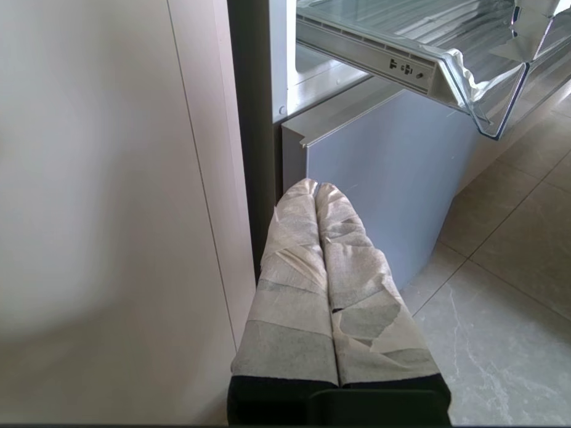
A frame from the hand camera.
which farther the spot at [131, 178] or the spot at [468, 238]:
the spot at [468, 238]
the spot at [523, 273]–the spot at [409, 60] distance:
112.4 cm
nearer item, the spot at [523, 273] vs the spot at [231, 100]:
the spot at [231, 100]
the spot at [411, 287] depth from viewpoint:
125.6 cm
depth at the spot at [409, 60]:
42.5 cm
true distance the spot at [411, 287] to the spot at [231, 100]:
96.2 cm
